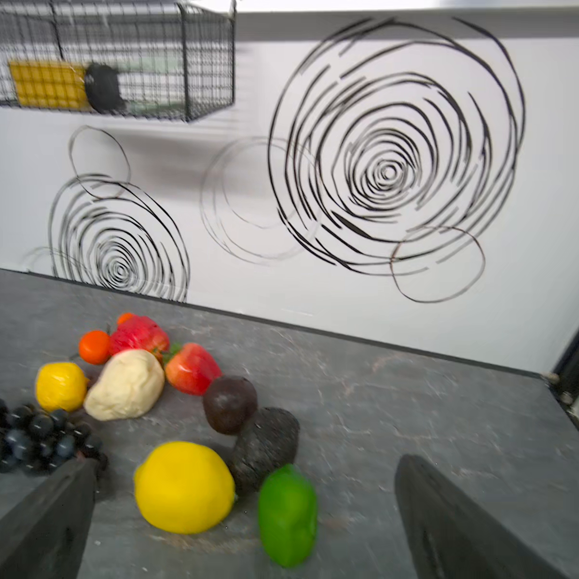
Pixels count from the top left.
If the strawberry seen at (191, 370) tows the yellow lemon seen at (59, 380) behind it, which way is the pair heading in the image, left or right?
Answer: right
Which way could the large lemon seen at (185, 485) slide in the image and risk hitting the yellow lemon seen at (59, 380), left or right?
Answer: left
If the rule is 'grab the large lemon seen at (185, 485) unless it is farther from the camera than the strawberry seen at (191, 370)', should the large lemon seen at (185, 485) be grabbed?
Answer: yes
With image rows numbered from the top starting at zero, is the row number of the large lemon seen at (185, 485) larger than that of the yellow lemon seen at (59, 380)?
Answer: yes
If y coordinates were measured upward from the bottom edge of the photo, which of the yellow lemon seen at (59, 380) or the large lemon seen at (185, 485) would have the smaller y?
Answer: the large lemon
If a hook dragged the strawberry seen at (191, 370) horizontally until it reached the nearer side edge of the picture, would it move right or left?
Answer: left
